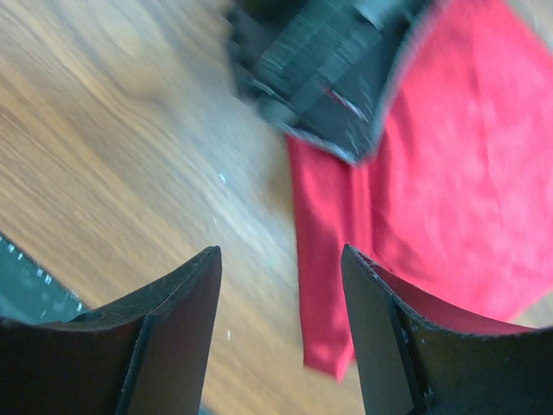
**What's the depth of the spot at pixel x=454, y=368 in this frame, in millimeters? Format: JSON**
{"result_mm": 53}

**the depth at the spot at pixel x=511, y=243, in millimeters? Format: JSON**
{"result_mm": 215}

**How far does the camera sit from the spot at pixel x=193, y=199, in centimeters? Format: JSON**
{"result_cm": 22.8}

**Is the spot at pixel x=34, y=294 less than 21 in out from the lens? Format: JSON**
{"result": true}

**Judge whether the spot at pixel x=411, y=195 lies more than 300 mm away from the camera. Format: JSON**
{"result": false}

